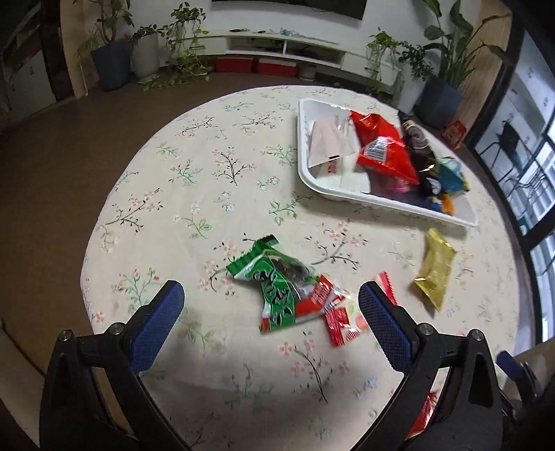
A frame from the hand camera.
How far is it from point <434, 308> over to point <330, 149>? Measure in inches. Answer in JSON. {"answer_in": 7.9}
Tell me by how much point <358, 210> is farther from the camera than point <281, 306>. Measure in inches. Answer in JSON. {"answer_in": 3.1}
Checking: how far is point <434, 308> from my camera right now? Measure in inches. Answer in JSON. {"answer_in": 6.3}
